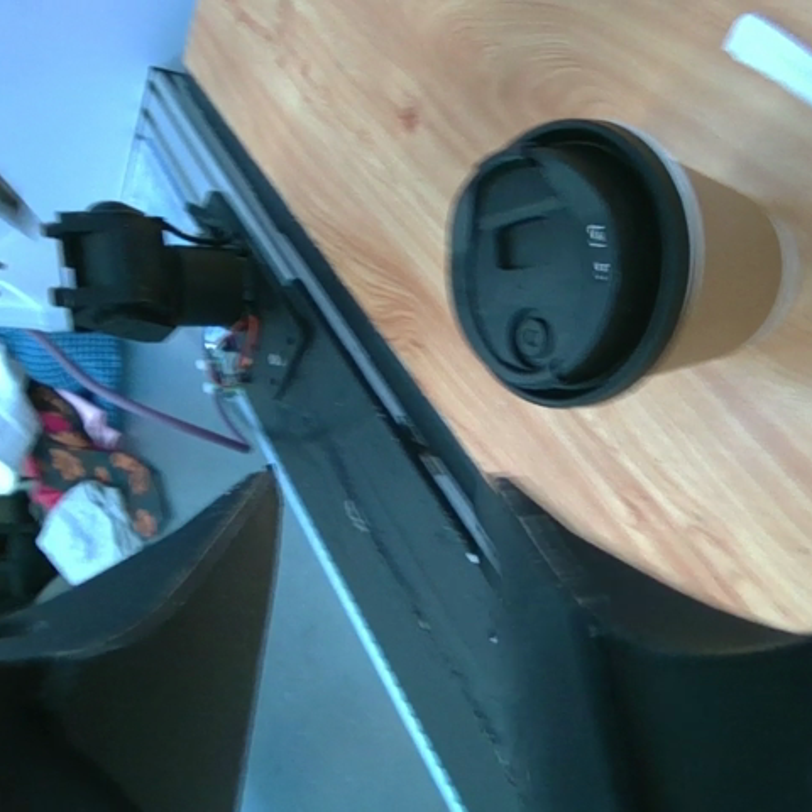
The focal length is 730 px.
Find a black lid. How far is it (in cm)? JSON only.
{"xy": [572, 227], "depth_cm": 21.2}
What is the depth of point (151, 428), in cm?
79.9
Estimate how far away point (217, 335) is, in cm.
63.2
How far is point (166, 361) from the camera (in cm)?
74.9
